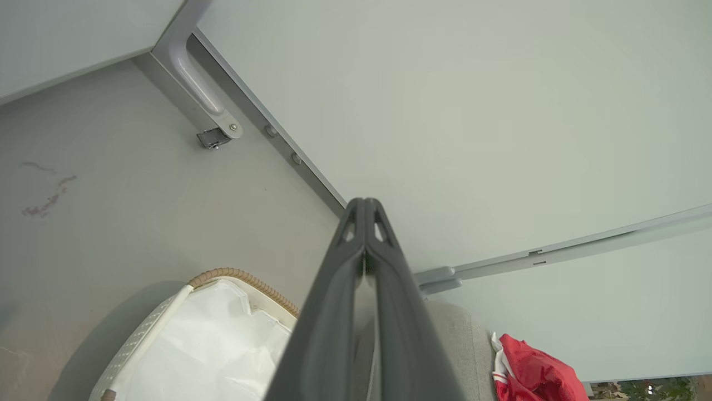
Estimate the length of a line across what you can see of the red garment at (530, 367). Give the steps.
True size ≈ 13.5 cm
Opposite edges: (495, 367), (571, 367)
Size in the image = 571 - 495 = 76 px
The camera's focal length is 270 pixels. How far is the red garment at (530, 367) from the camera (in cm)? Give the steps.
Distance = focal length * true size / size in the image = 270 * 13.5 / 76 = 48.0 cm
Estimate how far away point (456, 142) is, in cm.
60.9
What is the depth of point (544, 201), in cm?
66.6
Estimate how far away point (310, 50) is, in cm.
54.4
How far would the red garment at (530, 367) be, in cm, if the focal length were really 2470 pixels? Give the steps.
Distance = focal length * true size / size in the image = 2470 * 13.5 / 76 = 438.8 cm
